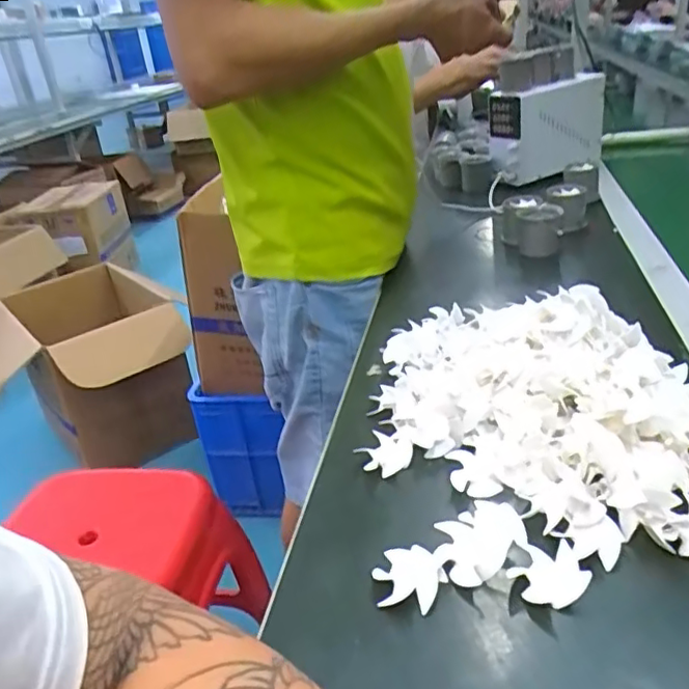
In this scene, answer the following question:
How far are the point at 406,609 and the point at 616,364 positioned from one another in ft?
0.780

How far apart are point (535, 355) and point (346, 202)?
0.319 metres

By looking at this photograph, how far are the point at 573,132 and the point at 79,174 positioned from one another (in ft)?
6.461

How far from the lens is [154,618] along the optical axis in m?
0.275

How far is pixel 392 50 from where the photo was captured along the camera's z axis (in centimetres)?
64.6

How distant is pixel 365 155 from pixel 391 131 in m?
0.062

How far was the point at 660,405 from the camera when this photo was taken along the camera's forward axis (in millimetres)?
408

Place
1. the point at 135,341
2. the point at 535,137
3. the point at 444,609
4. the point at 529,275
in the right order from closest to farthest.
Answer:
the point at 444,609 → the point at 529,275 → the point at 535,137 → the point at 135,341

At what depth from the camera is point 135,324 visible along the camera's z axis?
4.717 ft

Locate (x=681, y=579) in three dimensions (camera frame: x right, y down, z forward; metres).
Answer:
(0.186, 0.130, 0.345)

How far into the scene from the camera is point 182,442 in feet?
5.397

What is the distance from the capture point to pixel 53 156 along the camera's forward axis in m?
2.559

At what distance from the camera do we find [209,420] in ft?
4.483

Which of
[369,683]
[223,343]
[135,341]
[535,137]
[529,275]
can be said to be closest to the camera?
[369,683]

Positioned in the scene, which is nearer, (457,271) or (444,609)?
(444,609)

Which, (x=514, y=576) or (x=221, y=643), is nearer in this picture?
(x=221, y=643)

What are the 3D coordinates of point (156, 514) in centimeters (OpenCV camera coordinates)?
(-26.7, 24.1, 88.3)

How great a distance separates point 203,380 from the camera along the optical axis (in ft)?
4.227

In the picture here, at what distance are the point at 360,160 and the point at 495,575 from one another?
1.687 ft

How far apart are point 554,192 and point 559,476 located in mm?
534

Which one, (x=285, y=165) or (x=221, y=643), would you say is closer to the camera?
(x=221, y=643)

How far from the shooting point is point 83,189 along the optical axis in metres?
2.379

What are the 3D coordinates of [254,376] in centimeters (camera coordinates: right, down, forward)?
(-18.4, 6.5, 128.0)
